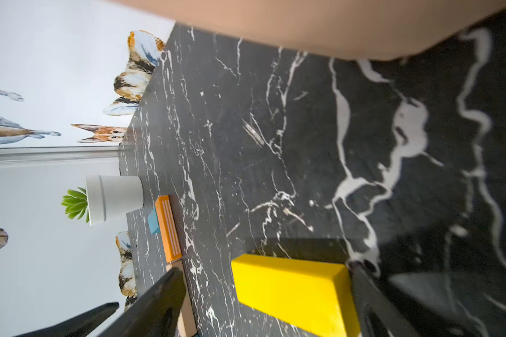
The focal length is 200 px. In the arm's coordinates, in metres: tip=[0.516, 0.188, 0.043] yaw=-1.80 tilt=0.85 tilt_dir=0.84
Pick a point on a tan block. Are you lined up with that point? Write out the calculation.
Tan block: at (187, 323)
Spot straight below the gripper: (299, 257)
Offset right in the picture ≈ -0.171 m
Offset up in the picture ≈ -0.150 m
Picture right, in the arm's axes = (cos(yaw), sin(yaw)) = (cos(-1.80), sin(-1.80)) = (-0.227, -0.974)
Picture up, in the arm's axes = (-sin(yaw), cos(yaw)) = (0.974, -0.227)
Move = offset right * picture right + offset up * picture up = -0.171 * (-0.227, -0.974) + (-0.150) * (0.974, -0.227) = (-0.107, 0.201) m
New position = tip + move = (0.516, 0.188) + (-0.107, 0.201) = (0.409, 0.389) m
Distance to move = sqrt((-0.107)^2 + 0.201^2) = 0.228 m
Lined up (within 0.02 m)? 0.228 >= 0.02, so no
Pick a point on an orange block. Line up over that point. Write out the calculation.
Orange block: at (171, 245)
Spot straight below the gripper: (299, 257)
Offset right in the picture ≈ -0.210 m
Offset up in the picture ≈ -0.068 m (as if seen from straight overhead; perspective puts the point's pixel above the landing spot)
Picture right, in the arm's axes = (cos(yaw), sin(yaw)) = (cos(-1.80), sin(-1.80)) = (-0.227, -0.974)
Picture up, in the arm's axes = (-sin(yaw), cos(yaw)) = (0.974, -0.227)
Move = offset right * picture right + offset up * picture up = -0.210 * (-0.227, -0.974) + (-0.068) * (0.974, -0.227) = (-0.019, 0.220) m
New position = tip + move = (0.516, 0.188) + (-0.019, 0.220) = (0.497, 0.408) m
Distance to move = sqrt((-0.019)^2 + 0.220^2) = 0.221 m
Lined up already (within 0.02 m)? 0.221 >= 0.02, so no
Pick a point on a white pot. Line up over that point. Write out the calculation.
White pot: at (115, 193)
Spot straight below the gripper: (299, 257)
Offset right in the picture ≈ -0.405 m
Offset up in the picture ≈ -0.028 m (as if seen from straight overhead; perspective puts the point's pixel above the landing spot)
Picture right, in the arm's axes = (cos(yaw), sin(yaw)) = (cos(-1.80), sin(-1.80)) = (-0.227, -0.974)
Picture up, in the arm's axes = (-sin(yaw), cos(yaw)) = (0.974, -0.227)
Move = offset right * picture right + offset up * picture up = -0.405 * (-0.227, -0.974) + (-0.028) * (0.974, -0.227) = (0.065, 0.401) m
New position = tip + move = (0.516, 0.188) + (0.065, 0.401) = (0.581, 0.589) m
Distance to move = sqrt(0.065^2 + 0.401^2) = 0.406 m
Lined up already (within 0.02 m)? 0.406 >= 0.02, so no
